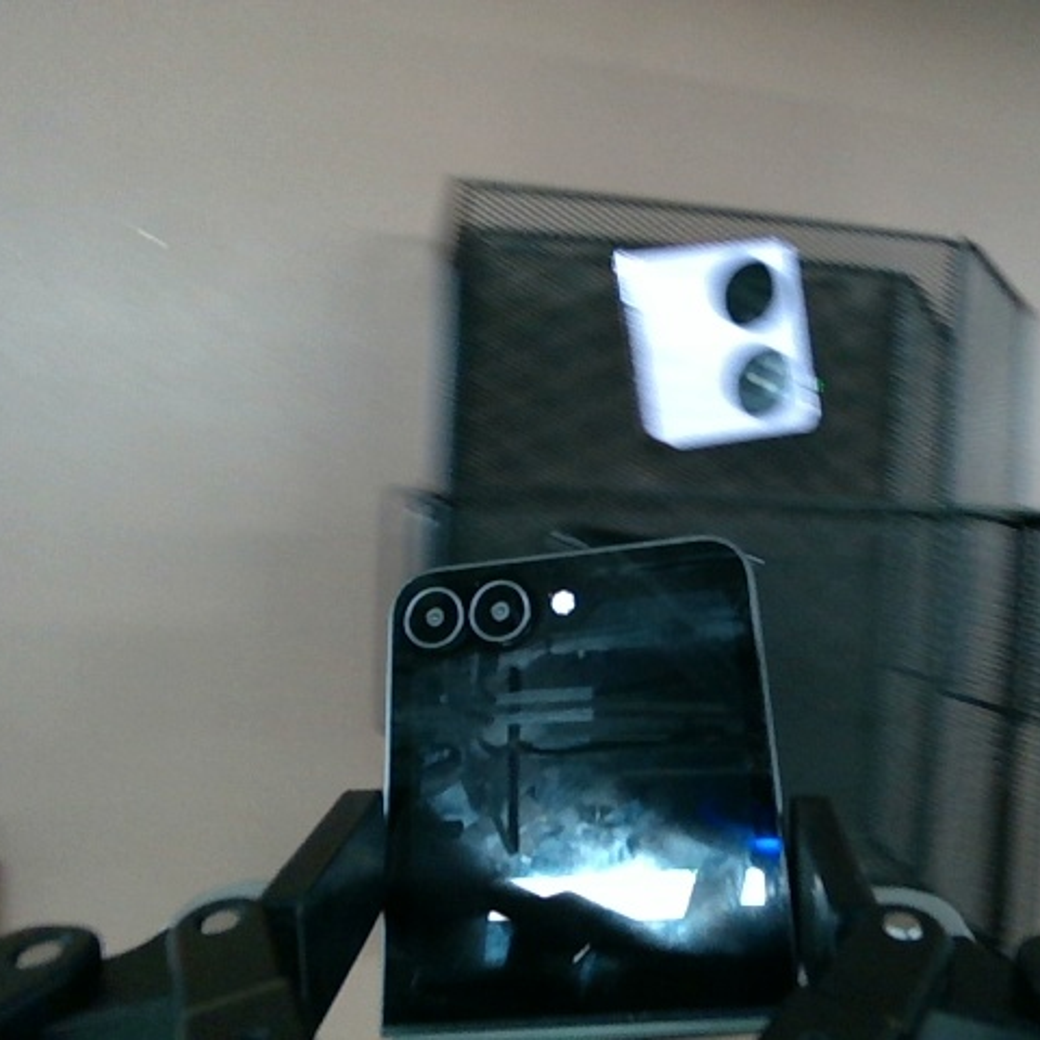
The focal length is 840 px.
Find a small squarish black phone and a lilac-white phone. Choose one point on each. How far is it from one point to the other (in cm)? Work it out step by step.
Small squarish black phone: at (579, 759), depth ≈ 15.3 cm
Lilac-white phone: at (713, 343), depth ≈ 36.9 cm
Offset in the image plane ≈ 12.9 cm
Depth offset = 36.9 - 15.3 = 21.6 cm
Distance = √(offset in the image plane² + depth offset²) = √(12.9² + 21.6²) = 25.2 cm
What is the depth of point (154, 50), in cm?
40.0
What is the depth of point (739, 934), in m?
0.14
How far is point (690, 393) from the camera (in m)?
0.37
